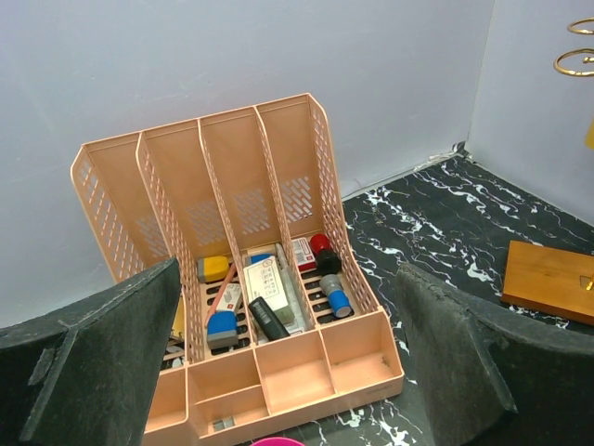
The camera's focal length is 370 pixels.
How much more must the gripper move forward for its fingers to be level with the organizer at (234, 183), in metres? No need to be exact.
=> 0.34
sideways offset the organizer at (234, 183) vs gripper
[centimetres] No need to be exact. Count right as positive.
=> -9
